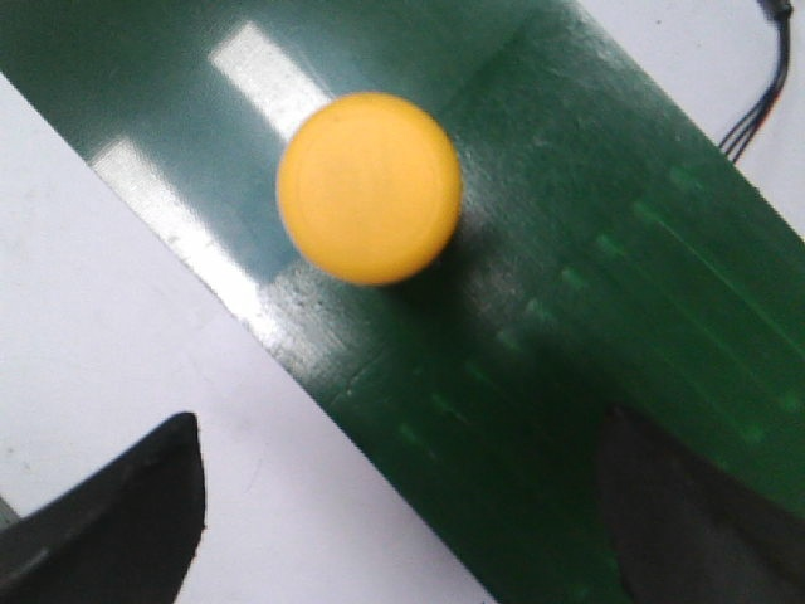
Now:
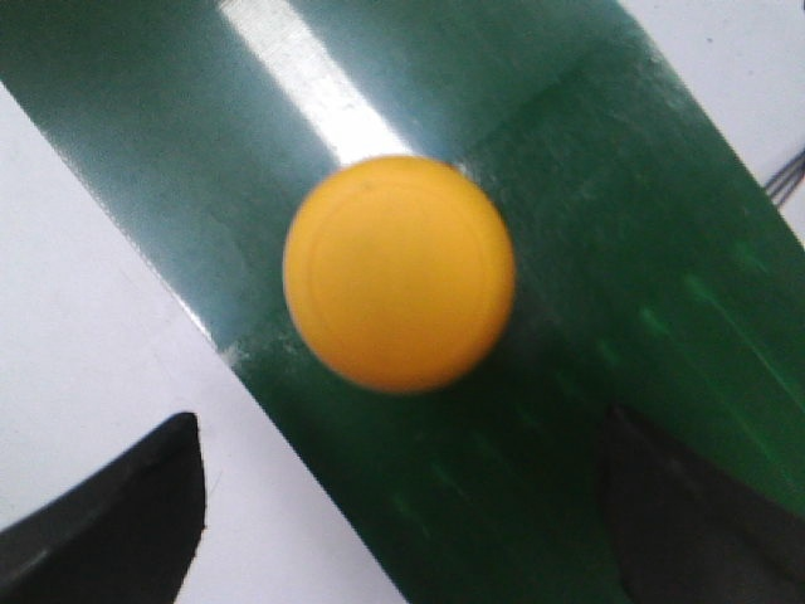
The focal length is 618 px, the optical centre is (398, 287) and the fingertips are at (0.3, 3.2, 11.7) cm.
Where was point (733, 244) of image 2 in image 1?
[671, 169]
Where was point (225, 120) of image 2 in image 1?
[223, 117]
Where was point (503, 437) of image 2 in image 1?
[493, 365]
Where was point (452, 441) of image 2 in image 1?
[448, 373]
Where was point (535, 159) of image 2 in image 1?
[491, 117]
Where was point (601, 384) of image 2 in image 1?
[572, 306]
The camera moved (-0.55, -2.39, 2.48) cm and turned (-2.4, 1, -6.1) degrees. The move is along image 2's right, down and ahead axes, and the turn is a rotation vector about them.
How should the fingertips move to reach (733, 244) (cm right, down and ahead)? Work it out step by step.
Match in image 1: (671, 169)
Lens distortion: small
Corrected for the turn = (671, 169) rotated by (2.4, -1, 6.1) degrees = (673, 172)
Parallax in y = 172 - 244 = -72 px
Pixels from centre = 172 - 287 = -115 px
Depth = (focal length · move down - pixels from centre · move ahead) / parallax = (618 · (-2.39) - (-115) · 2.48) / (-72) = (-1477.02 - (-285.2)) / (-72) = -1191.82 / (-72) = 16.6 cm
Right of the camera = (x - centre x) · depth / focal length = (733 - 398) · 16.6 / 618 = 9.0 cm
Down from the camera = (y - centre y) · depth / focal length = (244 - 287) · 16.6 / 618 = -1.2 cm
From the fingertips = (right, down, depth) - fingertips = (9.0, -1.2, 16.6) - (0.3, 3.2, 11.7) = (8.7, -4.4, 4.9) cm
If I closed now, would that point be between the fingertips? no
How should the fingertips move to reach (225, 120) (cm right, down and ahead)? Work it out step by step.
Match in image 1: (223, 117)
Lens distortion: small
Corrected for the turn = (223, 117) rotated by (2.4, -1, 6.1) degrees = (230, 69)
Parallax in y = 69 - 120 = -51 px
Pixels from centre = 69 - 287 = -218 px
Depth = (focal length · move down - pixels from centre · move ahead) / parallax = (618 · (-2.39) - (-218) · 2.48) / (-51) = (-1477.02 - (-540.64)) / (-51) = -936.38 / (-51) = 18.4 cm
Right of the camera = (x - centre x) · depth / focal length = (225 - 398) · 18.4 / 618 = -5.2 cm
Down from the camera = (y - centre y) · depth / focal length = (120 - 287) · 18.4 / 618 = -5.0 cm
From the fingertips = (right, down, depth) - fingertips = (-5.2, -5.0, 18.4) - (0.3, 3.2, 11.7) = (-5.5, -8.2, 6.7) cm
If I closed now, would that point be between the fingertips? no
